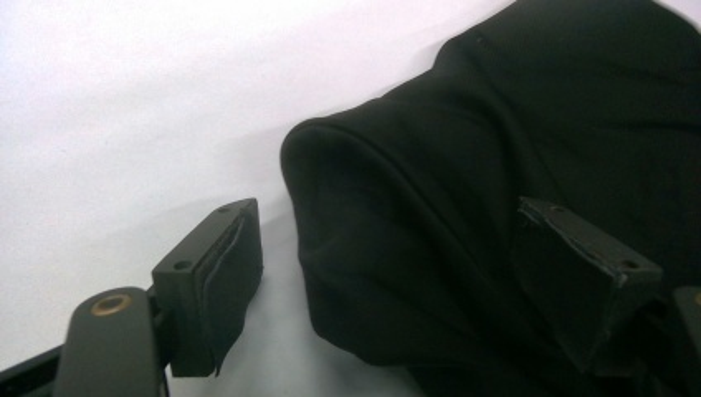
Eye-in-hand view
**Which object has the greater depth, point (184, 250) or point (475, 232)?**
point (475, 232)

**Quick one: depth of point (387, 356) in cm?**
8.5 cm

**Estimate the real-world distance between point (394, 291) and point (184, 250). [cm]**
5.1 cm

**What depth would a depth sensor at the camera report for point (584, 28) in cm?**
18.3 cm

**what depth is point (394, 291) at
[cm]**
9.2 cm

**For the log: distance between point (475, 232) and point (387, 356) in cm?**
5.3 cm

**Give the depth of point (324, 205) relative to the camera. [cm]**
10.0 cm

